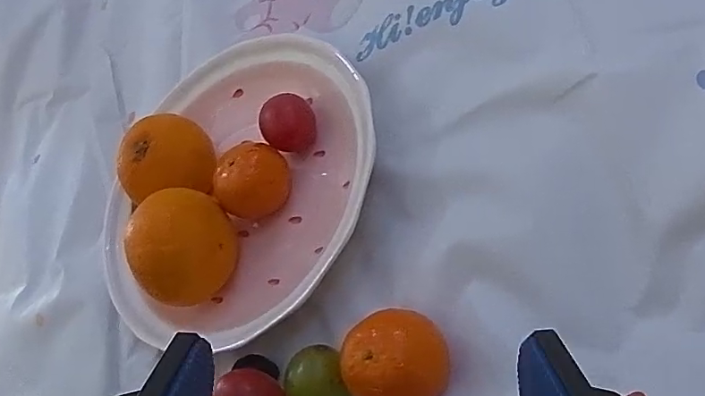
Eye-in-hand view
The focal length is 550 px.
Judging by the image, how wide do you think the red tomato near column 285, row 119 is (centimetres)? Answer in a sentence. From the image, the width of the red tomato near column 285, row 119 is estimated at 3.3 cm.
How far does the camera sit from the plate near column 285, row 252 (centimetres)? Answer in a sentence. The plate near column 285, row 252 appears at a camera distance of 29.4 cm.
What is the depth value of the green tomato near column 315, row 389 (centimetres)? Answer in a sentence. In camera coordinates, the green tomato near column 315, row 389 has a depth of 23.0 cm.
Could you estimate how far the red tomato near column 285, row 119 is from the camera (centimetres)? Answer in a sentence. The camera is separated from the red tomato near column 285, row 119 by 30.2 cm.
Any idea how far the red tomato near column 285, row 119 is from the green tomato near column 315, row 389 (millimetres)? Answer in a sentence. The distance from the red tomato near column 285, row 119 to the green tomato near column 315, row 389 is 148 mm.
